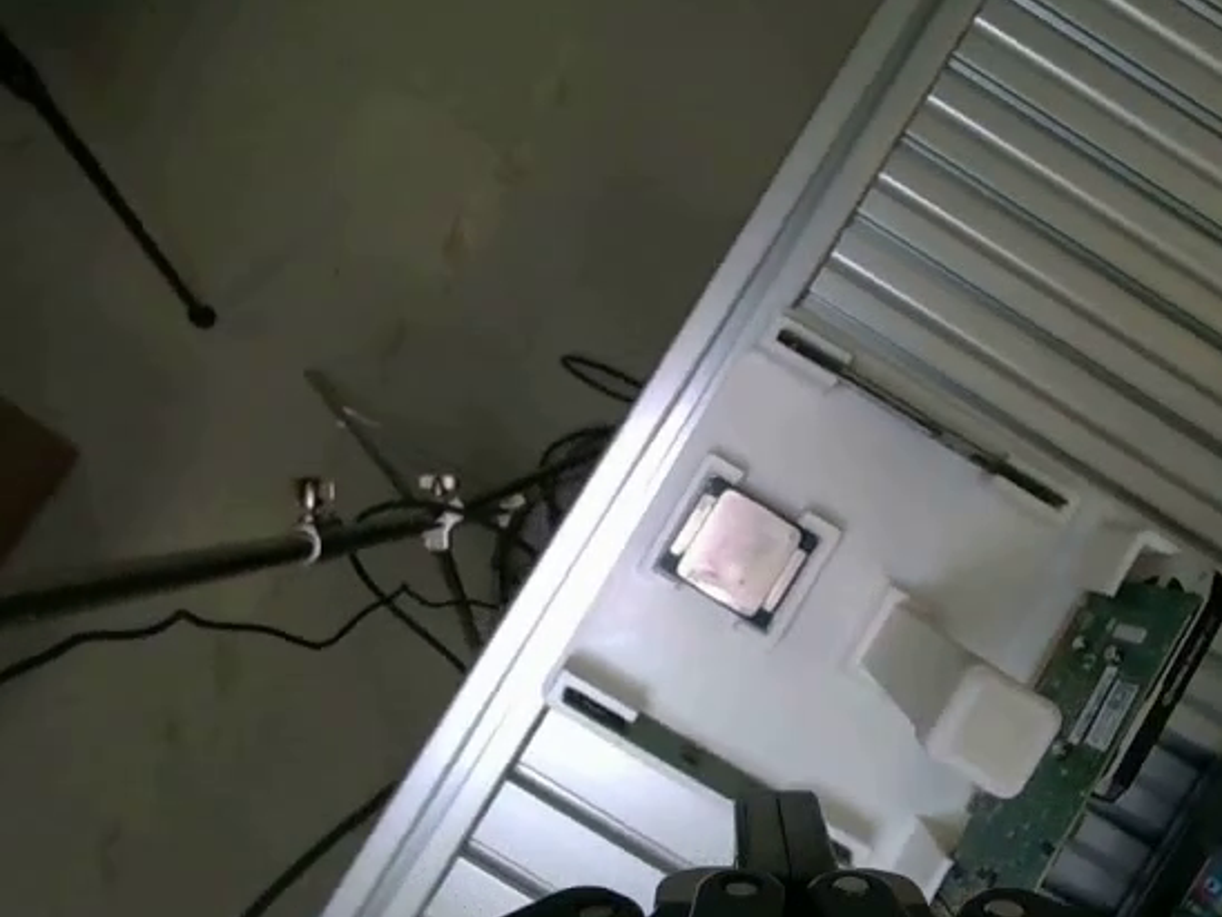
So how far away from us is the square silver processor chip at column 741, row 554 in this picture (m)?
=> 0.358 m
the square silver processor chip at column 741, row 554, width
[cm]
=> 4.9 cm
